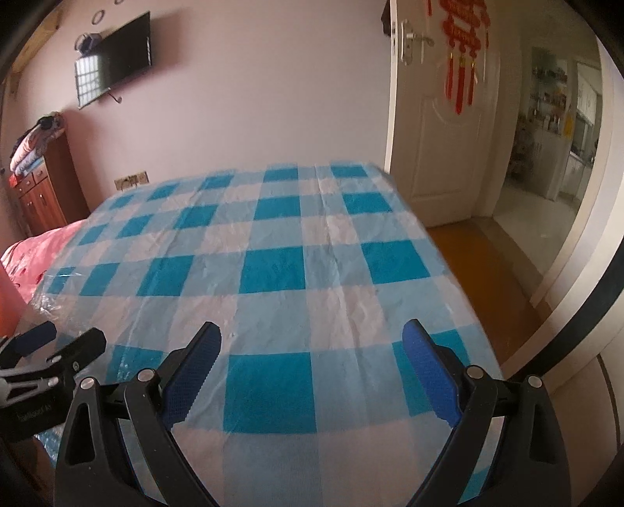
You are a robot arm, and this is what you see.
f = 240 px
### Is the gap between the camera and the spot at 363,151 smaller than 0.6 metres?
No.

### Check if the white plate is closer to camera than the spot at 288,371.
No white plate in this image.

### Locate a white door with one point.
440,129

### What's the distance from my viewpoint to the yellow floor? Roughly is fine.
1.09 metres.

### depth check: the cloth at pixel 272,268 vs the spot at 236,424, which is farther
The cloth at pixel 272,268.

### Could you figure out which of the spot at 438,236 and the spot at 229,418 is farther away?
The spot at 438,236.

